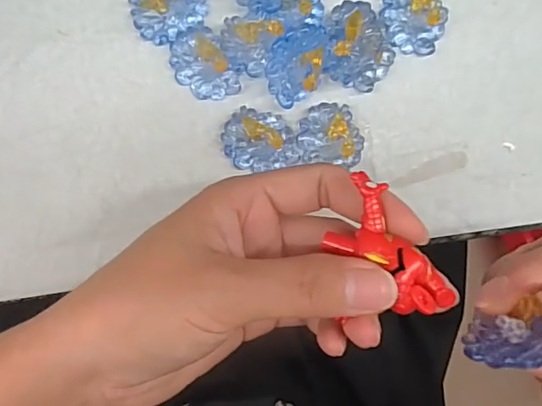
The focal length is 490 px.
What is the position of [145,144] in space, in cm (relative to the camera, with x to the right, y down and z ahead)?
(-6.2, -2.9, 23.6)

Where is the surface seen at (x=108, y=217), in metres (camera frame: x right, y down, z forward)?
(-0.079, 0.007, 0.233)

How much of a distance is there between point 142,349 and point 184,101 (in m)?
0.128

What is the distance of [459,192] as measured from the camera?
0.842 feet

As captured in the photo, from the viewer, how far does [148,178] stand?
9.32 inches

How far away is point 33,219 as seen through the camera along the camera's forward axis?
230 mm

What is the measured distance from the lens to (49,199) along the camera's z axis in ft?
0.757

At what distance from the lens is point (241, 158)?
0.794 feet

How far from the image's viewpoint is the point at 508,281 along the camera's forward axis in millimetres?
165

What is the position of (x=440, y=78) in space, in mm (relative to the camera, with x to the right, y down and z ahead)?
(84, -63, 252)

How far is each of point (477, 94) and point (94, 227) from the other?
20.2cm

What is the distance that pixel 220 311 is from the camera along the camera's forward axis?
14.9 centimetres

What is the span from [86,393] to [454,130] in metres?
0.206

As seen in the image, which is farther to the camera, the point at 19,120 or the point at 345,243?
the point at 19,120

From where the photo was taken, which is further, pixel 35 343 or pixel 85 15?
pixel 85 15

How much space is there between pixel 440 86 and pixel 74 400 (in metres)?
0.215

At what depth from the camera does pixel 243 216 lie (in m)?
0.172

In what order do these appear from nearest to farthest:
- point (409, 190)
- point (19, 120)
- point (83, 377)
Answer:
1. point (83, 377)
2. point (19, 120)
3. point (409, 190)

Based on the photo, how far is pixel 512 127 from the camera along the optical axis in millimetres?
259

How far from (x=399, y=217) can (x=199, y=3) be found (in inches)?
5.67

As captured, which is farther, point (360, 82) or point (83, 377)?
point (360, 82)

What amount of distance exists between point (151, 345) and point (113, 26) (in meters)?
0.158

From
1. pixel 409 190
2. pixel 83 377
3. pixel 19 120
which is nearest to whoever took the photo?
pixel 83 377
